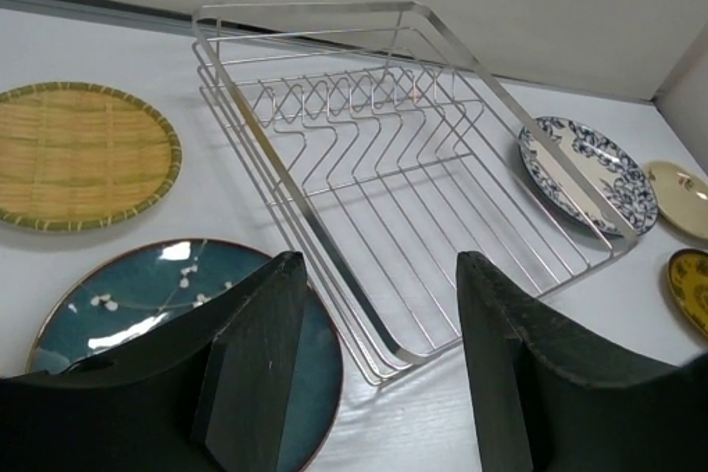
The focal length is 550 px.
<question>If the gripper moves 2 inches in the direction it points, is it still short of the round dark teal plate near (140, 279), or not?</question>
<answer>Yep</answer>
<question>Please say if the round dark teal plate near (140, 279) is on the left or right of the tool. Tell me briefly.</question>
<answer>The round dark teal plate near (140, 279) lies to the gripper's left.</answer>
